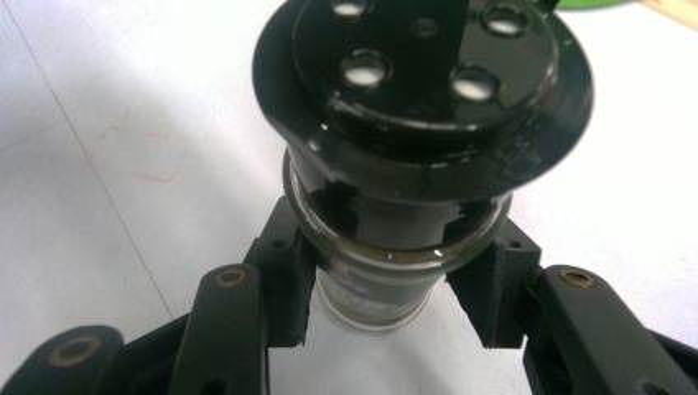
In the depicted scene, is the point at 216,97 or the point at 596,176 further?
the point at 216,97

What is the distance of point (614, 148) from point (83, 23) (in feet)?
0.94

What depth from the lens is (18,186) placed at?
15.3 cm

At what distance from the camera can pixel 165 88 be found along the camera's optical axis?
0.590ft

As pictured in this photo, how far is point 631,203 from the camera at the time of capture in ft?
0.49

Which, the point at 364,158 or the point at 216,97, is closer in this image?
the point at 364,158

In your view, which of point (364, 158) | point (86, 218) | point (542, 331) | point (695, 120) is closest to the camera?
point (364, 158)

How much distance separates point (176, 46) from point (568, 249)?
0.702ft

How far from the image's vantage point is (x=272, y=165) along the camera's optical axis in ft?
0.52

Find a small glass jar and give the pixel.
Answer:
(374,288)

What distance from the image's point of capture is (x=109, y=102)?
0.574ft

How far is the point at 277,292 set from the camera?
0.232 feet

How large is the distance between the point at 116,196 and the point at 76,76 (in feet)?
0.27

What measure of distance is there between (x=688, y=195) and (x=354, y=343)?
153 mm

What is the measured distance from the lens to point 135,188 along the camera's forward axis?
0.499 ft

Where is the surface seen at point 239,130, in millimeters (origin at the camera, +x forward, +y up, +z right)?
(167, 31, -51)

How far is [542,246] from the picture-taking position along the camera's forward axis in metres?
0.14

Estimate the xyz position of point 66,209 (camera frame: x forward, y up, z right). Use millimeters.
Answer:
(147, -5, -117)
